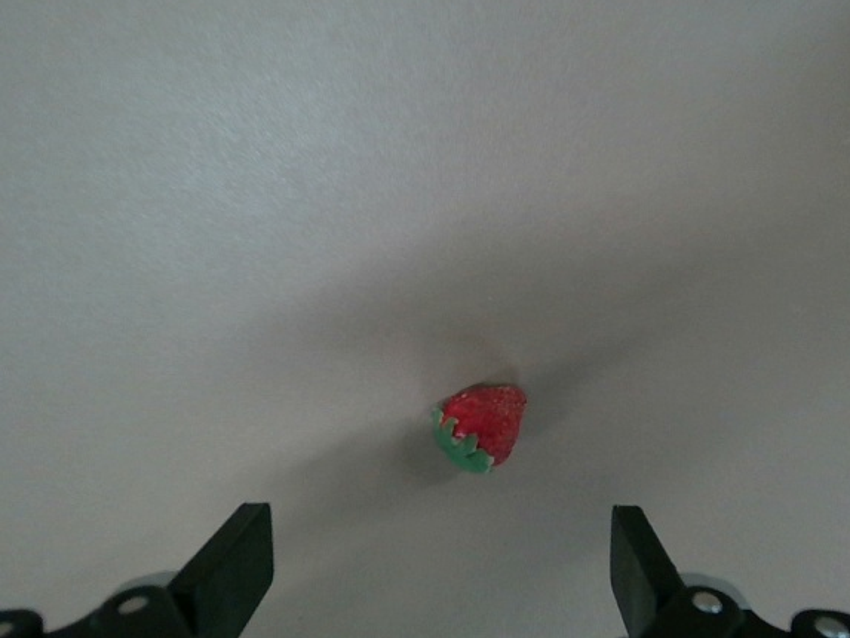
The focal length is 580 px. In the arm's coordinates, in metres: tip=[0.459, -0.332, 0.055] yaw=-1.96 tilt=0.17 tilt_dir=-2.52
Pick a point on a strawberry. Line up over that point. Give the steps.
Strawberry: at (479, 420)
Spot straight below the gripper: (430, 432)
Offset right in the picture ≈ 0.016 m
Offset up in the picture ≈ 0.014 m
Picture right, in the arm's axes = (cos(yaw), sin(yaw)) = (cos(-1.96), sin(-1.96)) = (-0.379, -0.925)
Picture up, in the arm's axes = (-sin(yaw), cos(yaw)) = (0.925, -0.379)
Move = offset right × picture right + offset up × picture up = 0.016 × (-0.379, -0.925) + 0.014 × (0.925, -0.379) = (0.007, -0.020) m
New position = tip + move = (0.459, -0.332) + (0.007, -0.020) = (0.466, -0.352) m
Distance to move = √(0.007² + (-0.020)²) = 0.021 m
Lined up to begin with (within 0.02 m)? 0.021 ≥ 0.02, so no
